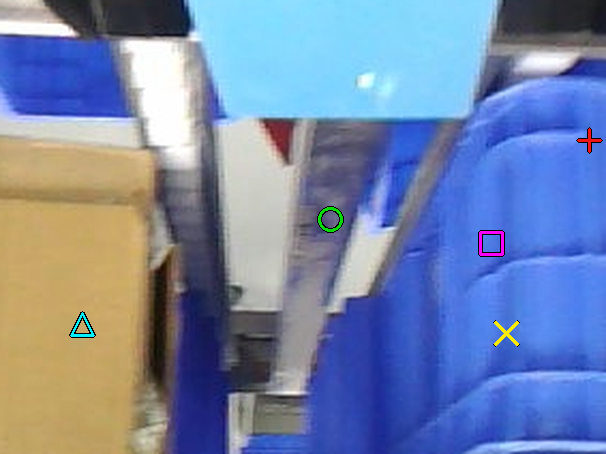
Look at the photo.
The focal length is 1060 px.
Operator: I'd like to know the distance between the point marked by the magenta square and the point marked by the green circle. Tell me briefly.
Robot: That's roughly 6.1 inches.
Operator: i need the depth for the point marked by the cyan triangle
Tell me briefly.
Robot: Approximately 20.1 inches.
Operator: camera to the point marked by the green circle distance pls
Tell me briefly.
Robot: Depth: 24.3 inches.
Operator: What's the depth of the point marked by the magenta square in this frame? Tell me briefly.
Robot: Maybe 19.0 inches.
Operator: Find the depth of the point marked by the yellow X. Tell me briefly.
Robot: That's 17.7 inches.
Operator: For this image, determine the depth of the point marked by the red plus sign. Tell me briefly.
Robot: Approximately 17.8 inches.
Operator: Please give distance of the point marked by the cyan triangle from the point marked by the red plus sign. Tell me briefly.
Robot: Straight line: 9.9 inches.
